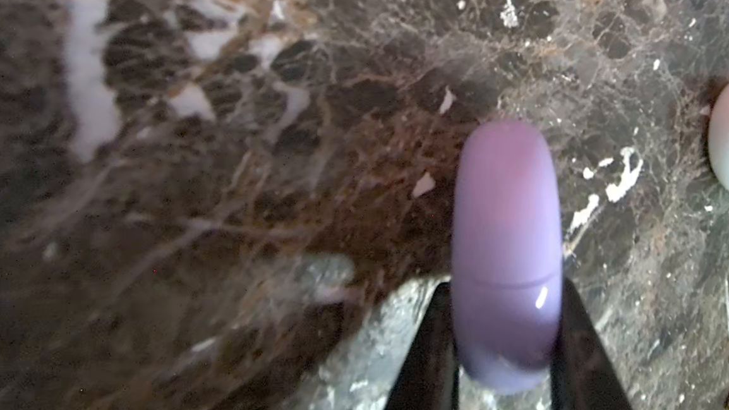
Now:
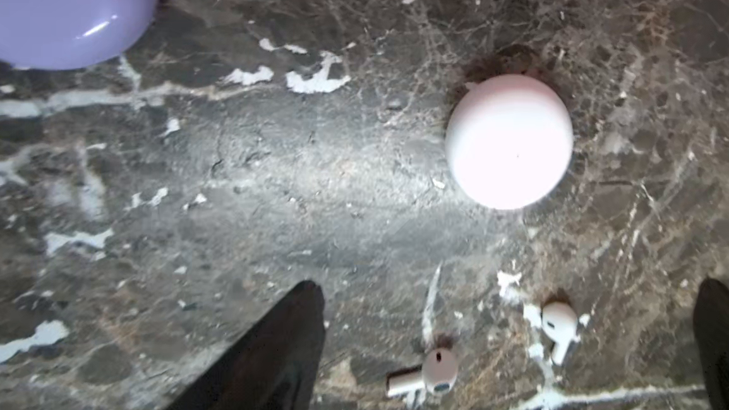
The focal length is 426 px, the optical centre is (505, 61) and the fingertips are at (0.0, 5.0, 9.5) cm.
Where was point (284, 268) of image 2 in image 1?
[648, 373]
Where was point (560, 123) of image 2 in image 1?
out of view
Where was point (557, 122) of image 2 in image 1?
out of view
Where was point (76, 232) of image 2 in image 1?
out of view
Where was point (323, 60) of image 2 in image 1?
[624, 158]
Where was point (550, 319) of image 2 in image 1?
out of view
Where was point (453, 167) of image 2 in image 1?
out of view
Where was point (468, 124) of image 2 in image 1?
out of view
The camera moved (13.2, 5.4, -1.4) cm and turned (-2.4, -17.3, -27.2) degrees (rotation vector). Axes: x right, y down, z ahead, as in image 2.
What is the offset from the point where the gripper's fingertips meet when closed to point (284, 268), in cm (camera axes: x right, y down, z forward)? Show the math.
Match in image 1: (648, 373)
Lens distortion: small
Corrected for the turn = (648, 373) rotated by (2.4, 17.3, 27.2) degrees = (620, 438)
Shift in x = 620 - 284 = 336 px
Pixels from centre = 620 - 505 = 115 px
Depth = (focal length * move right - pixels from centre * move ahead) / shift = (426 * 13.2 - 115 * (-1.4)) / 336 = (5623.2 - (-161)) / 336 = 5784.2 / 336 = 17.2 cm
Right of the camera ≈ -8.9 cm
Down from the camera ≈ 7.9 cm
From the fingertips = (right, down, depth) - fingertips = (-8.9, 7.9, 17.2) - (0.0, 5.0, 9.5) = (-8.9, 2.9, 7.7) cm
Between the fingers? no
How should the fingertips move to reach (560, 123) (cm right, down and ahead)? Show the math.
Match in image 1: out of view, so can't triangulate
Depth ≈ 16.0 cm
Right of the camera = (x - centre x) * depth / focal length = (560 - 505) * 16.0 / 426 = 2.1 cm
Down from the camera = (y - centre y) * depth / focal length = (123 - 61) * 16.0 / 426 = 2.3 cm
From the fingertips = (right, down, depth) - fingertips = (2.1, 2.3, 16.0) - (0.0, 5.0, 9.5) = (2.1, -2.7, 6.5) cm
Between the fingers? no
